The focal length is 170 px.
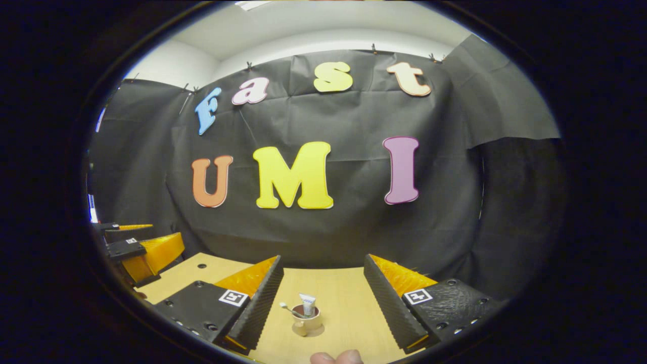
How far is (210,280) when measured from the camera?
17.93 inches

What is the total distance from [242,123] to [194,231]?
76.6 centimetres

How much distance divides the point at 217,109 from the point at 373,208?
104.3 cm

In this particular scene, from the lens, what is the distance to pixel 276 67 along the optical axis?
688mm

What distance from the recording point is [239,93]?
0.689 m

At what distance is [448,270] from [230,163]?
1.373m

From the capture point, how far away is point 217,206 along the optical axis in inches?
27.31

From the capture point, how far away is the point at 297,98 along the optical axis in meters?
0.683

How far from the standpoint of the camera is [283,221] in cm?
68.6

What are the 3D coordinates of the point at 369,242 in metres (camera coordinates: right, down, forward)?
(0.203, 0.293, 0.676)

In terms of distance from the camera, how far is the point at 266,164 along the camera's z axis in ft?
2.237

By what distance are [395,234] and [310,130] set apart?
2.163ft

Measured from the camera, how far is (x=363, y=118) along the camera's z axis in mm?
667

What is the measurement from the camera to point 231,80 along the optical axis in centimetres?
69.6

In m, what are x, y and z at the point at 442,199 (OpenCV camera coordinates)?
(0.561, 0.072, 0.624)

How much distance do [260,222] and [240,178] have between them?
0.833 ft

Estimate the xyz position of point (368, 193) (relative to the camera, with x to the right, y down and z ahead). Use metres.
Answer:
(0.181, 0.036, 0.655)

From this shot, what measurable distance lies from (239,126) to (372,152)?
662mm
